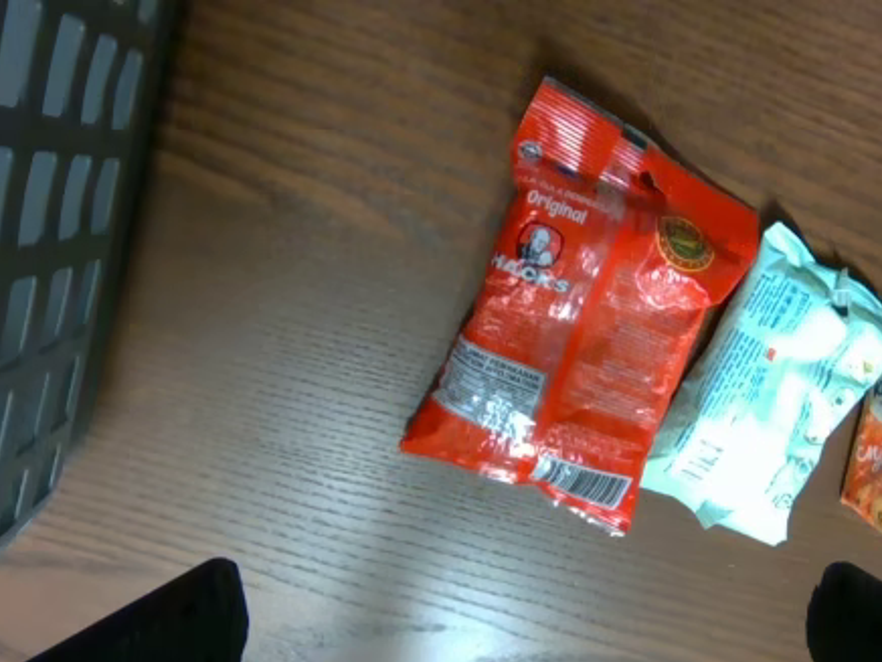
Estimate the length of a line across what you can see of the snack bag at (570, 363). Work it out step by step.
Actual size ~ 14.9 cm
Edge pixels: (525, 482), (653, 147)
Apparent size = sqrt((653 - 525)**2 + (482 - 147)**2) = 359 px
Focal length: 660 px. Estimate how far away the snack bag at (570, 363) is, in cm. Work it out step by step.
Distance = focal length * actual size / apparent size = 660 * 14.9 / 359 = 27.4 cm
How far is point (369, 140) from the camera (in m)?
0.274
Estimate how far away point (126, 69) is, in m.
0.212
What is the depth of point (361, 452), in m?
0.304
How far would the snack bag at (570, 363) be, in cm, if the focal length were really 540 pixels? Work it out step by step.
Distance = focal length * actual size / apparent size = 540 * 14.9 / 359 = 22.4 cm
